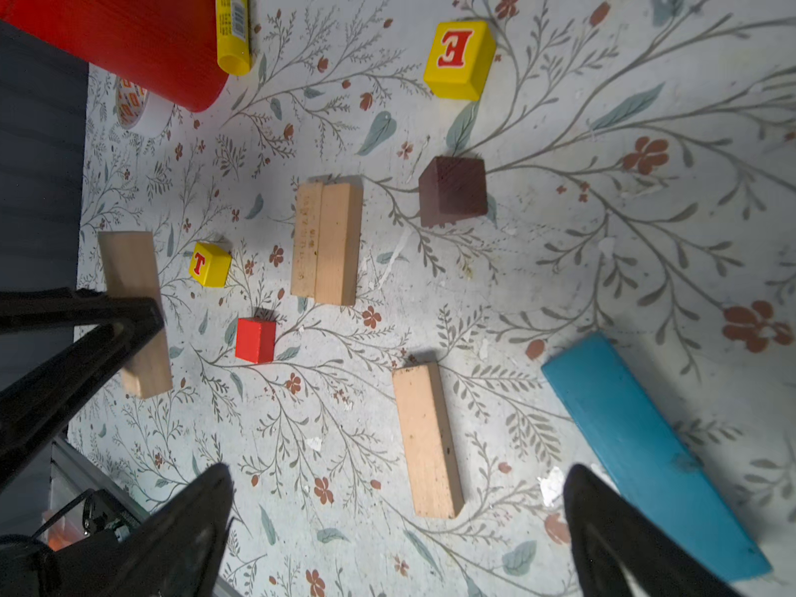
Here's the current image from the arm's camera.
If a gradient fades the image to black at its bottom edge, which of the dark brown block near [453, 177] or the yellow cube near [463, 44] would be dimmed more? the dark brown block
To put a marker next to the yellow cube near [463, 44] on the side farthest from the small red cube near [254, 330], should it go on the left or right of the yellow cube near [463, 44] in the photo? right
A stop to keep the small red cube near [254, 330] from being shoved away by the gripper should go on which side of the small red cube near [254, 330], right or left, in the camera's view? left
